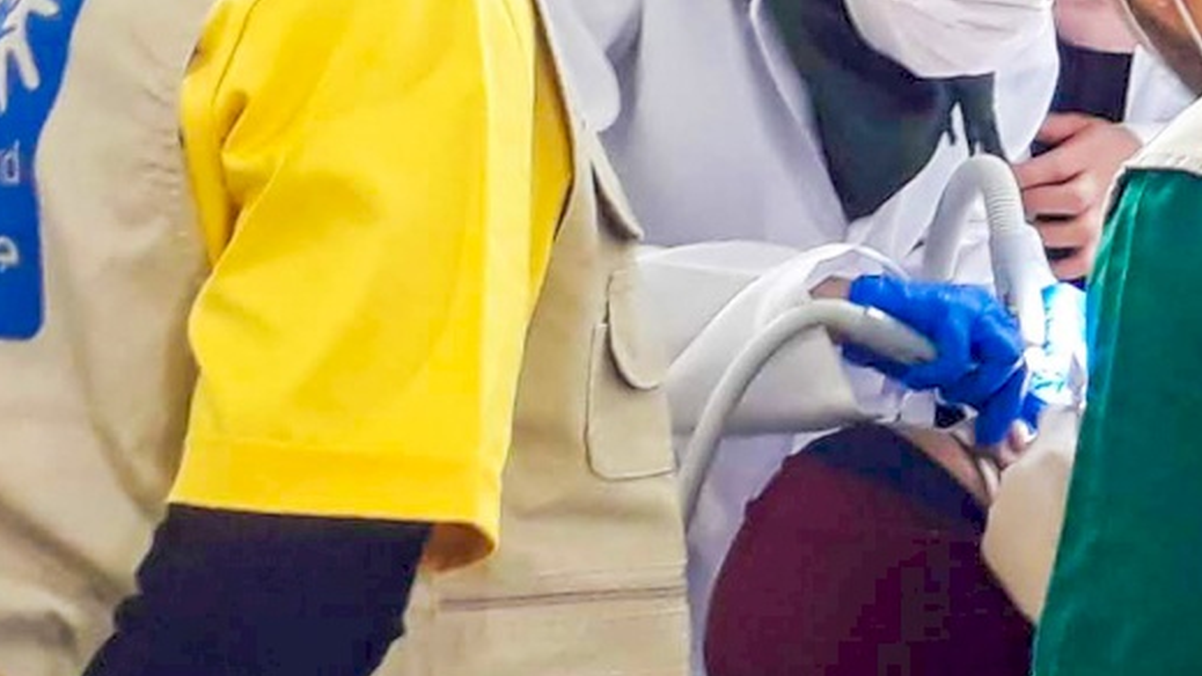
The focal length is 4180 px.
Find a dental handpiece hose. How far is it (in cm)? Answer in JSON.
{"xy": [763, 357], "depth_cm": 277.8}
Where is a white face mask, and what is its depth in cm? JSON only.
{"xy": [946, 24], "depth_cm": 317.5}
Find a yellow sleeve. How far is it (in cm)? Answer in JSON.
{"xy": [374, 216], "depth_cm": 210.4}
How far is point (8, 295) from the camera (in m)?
2.208
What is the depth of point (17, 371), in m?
2.208
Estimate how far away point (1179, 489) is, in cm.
232.4
